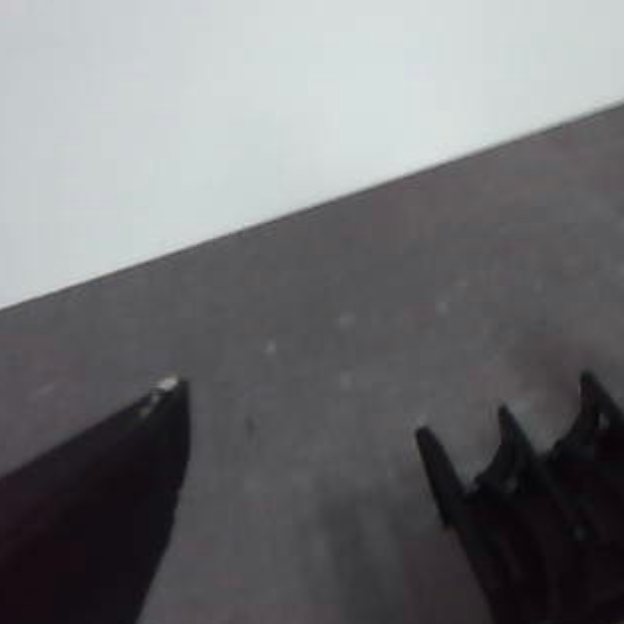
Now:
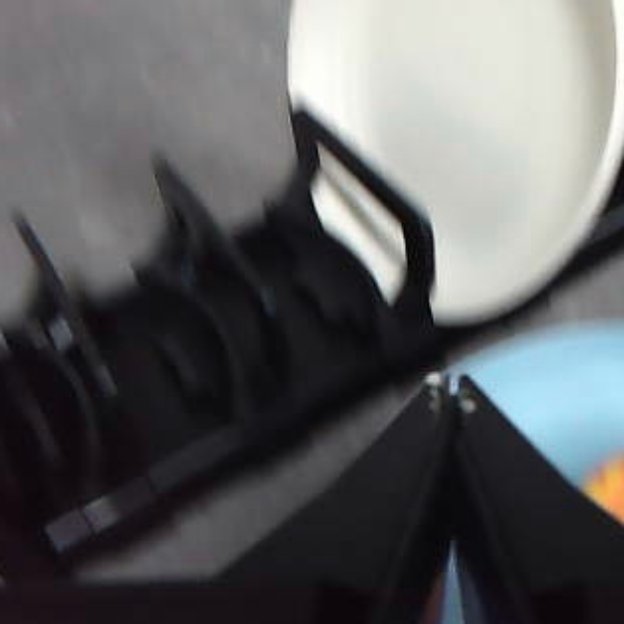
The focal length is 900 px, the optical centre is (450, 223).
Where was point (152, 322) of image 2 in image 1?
[570, 486]
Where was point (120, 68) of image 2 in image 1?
[517, 272]
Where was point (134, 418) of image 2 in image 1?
[568, 557]
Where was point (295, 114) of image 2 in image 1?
out of view
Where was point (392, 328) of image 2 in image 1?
out of view
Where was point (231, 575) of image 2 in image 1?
on the gripper
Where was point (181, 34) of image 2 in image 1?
[559, 245]
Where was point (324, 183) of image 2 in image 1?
out of view
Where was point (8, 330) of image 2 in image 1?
[483, 483]
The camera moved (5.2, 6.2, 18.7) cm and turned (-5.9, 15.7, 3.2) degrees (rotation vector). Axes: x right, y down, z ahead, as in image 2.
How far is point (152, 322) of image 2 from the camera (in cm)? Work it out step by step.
In image 1: (570, 486)
Lens distortion: small
With the camera's turn undone = (570, 486) rotated by (5.9, -15.7, -3.2) degrees = (333, 387)
Parallax in x = 333 - 152 = 181 px
Pixels from centre = 333 - 450 = -117 px
Depth = (focal length * move right - pixels from centre * move ahead) / parallax = (900 * 5.2 - (-117) * 18.7) / 181 = (4680 - (-2187.9)) / 181 = 6867.9 / 181 = 37.9 cm
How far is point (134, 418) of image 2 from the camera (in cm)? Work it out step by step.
In image 1: (568, 557)
Lens distortion: small
With the camera's turn undone = (568, 557) rotated by (5.9, -15.7, -3.2) degrees = (335, 454)
Parallax in x = 335 - 134 = 201 px
Pixels from centre = 335 - 450 = -115 px
Depth = (focal length * move right - pixels from centre * move ahead) / parallax = (900 * 5.2 - (-115) * 18.7) / 201 = (4680 - (-2150.5)) / 201 = 6830.5 / 201 = 34.0 cm
